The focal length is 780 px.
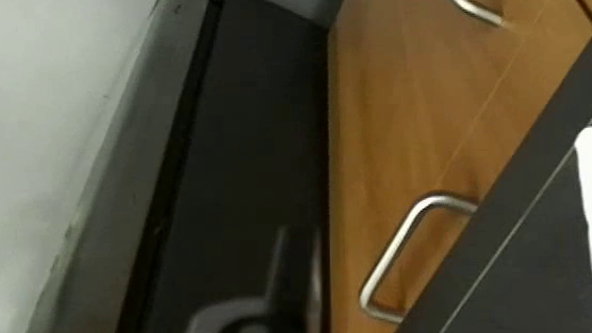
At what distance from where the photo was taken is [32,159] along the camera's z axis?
4.555 feet

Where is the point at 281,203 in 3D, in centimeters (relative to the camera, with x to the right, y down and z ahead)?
(-1.3, 3.8, 78.9)

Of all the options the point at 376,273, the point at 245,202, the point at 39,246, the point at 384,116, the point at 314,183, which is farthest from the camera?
the point at 39,246

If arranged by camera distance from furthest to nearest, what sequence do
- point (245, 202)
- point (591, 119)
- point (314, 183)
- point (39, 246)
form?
point (39, 246)
point (314, 183)
point (245, 202)
point (591, 119)

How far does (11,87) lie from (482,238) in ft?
3.64

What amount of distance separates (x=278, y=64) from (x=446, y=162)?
558mm

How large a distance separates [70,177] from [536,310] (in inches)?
45.90

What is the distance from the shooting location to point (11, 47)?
126.4 centimetres

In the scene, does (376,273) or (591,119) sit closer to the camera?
(591,119)

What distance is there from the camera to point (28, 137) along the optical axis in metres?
1.36

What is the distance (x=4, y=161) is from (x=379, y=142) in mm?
914

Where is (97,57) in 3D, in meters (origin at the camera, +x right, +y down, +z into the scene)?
(-0.304, -0.168, 1.267)

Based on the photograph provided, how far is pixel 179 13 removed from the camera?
103.5 centimetres

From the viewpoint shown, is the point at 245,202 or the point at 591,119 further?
the point at 245,202

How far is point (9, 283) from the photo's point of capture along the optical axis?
1.56m

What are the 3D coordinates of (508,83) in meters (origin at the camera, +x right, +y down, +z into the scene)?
(0.125, -0.049, 0.449)

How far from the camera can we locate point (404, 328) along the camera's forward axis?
397mm

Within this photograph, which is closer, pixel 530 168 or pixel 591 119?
pixel 591 119

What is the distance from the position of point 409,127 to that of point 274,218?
0.690ft

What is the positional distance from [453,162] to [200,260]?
27.5cm

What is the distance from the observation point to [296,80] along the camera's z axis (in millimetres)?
1016

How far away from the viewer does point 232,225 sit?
2.407 ft

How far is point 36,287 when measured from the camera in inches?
61.62
